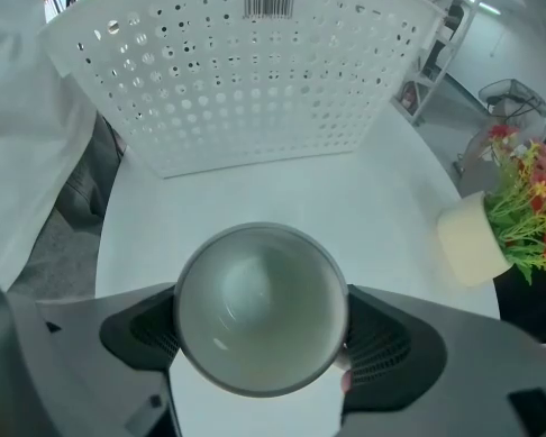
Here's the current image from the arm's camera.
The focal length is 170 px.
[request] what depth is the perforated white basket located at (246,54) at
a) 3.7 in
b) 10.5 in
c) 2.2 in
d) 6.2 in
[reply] a
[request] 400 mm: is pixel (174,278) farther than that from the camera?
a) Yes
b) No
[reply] b
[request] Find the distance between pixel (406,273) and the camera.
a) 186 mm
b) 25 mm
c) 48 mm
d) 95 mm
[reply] a
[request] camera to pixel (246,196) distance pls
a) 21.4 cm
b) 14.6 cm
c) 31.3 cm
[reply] a
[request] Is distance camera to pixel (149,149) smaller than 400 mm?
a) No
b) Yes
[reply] b
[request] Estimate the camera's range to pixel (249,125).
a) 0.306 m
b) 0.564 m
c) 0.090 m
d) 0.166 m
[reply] d
